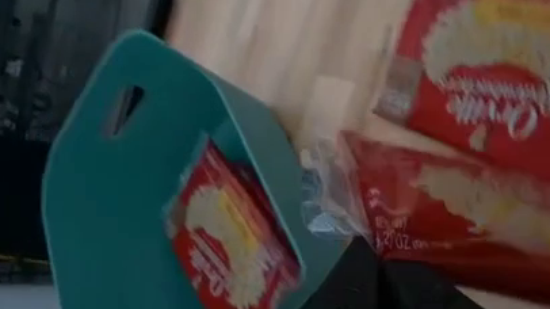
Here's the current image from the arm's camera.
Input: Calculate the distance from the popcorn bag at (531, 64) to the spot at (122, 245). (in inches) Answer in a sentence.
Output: Between the popcorn bag at (531, 64) and the spot at (122, 245), the distance is 13.2 in.
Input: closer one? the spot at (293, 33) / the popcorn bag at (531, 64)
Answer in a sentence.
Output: The nearer to the camera, of the spot at (293, 33) and the popcorn bag at (531, 64), is the popcorn bag at (531, 64).
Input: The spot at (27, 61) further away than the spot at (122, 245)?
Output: yep
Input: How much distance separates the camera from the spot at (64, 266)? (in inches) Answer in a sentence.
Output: The distance between the lens and the spot at (64, 266) is 13.9 in.
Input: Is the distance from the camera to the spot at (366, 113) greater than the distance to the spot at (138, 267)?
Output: nope
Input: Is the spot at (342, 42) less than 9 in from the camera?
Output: nope
